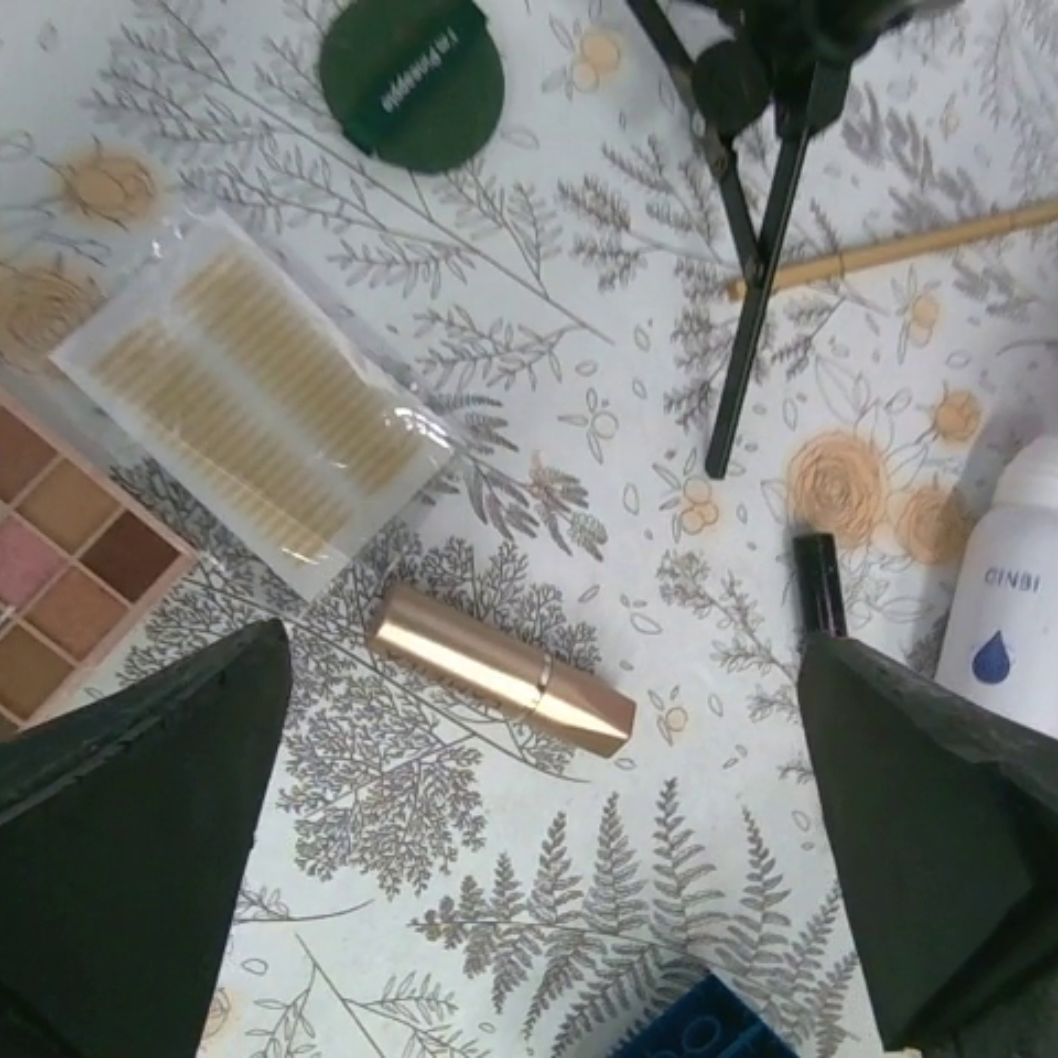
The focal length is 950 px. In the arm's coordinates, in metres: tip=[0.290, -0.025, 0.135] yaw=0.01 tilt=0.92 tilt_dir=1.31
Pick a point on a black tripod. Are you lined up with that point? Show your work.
Black tripod: pixel (774, 67)
Going straight down, the gripper lands at: (411, 610)
Error right in the image ≈ 0.081 m
Error up in the image ≈ 0.136 m
Image right, in the arm's axes = (cos(yaw), sin(yaw)) = (cos(0.01), sin(0.01)) = (1.000, 0.010)
Image up, in the arm's axes = (-sin(yaw), cos(yaw)) = (-0.010, 1.000)
Move = error right × image right + error up × image up = 0.081 × (1.000, 0.010) + 0.136 × (-0.010, 1.000) = (0.080, 0.137) m
New position = tip + move = (0.290, -0.025) + (0.080, 0.137) = (0.370, 0.112) m
Distance to move = √(0.080² + 0.137²) = 0.159 m
Lined up (within 0.02 m)? 0.159 ≥ 0.02, so no
